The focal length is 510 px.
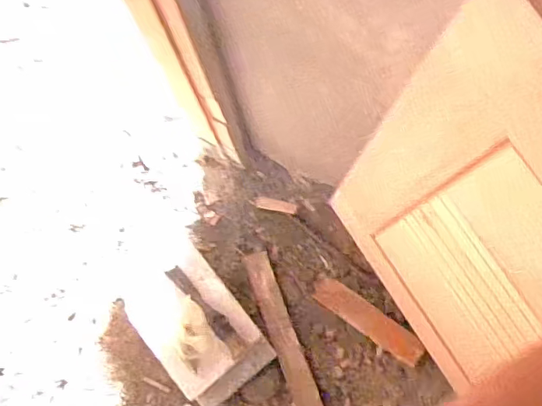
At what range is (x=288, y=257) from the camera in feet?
3.959

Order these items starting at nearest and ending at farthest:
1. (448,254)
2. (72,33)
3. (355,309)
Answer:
(448,254)
(355,309)
(72,33)

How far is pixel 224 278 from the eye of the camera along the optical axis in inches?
47.31

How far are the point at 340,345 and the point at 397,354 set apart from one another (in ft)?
0.427

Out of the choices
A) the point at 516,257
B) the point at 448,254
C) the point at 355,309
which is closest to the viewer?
the point at 516,257

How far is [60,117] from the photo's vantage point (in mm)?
1433

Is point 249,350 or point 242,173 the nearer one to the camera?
point 249,350

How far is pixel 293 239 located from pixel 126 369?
0.496m

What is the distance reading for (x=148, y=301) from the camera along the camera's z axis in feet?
3.824

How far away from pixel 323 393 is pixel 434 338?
30.1 centimetres

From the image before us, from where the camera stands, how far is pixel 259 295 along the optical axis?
1158 millimetres

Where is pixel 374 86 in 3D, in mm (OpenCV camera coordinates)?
(136, -152, 665)

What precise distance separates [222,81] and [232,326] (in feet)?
1.650

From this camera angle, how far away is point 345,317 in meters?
1.181

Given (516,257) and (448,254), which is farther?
(448,254)

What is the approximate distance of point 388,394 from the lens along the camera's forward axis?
115.3 centimetres

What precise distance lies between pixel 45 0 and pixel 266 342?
42.21 inches

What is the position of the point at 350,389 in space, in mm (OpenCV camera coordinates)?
(180, 424, 1157)

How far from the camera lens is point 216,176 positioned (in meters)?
1.249

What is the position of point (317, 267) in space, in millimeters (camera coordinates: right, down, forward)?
(110, 154, 1205)

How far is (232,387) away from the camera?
1.119 metres

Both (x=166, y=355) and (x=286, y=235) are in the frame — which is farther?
(x=286, y=235)

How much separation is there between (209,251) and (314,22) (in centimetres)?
70.4
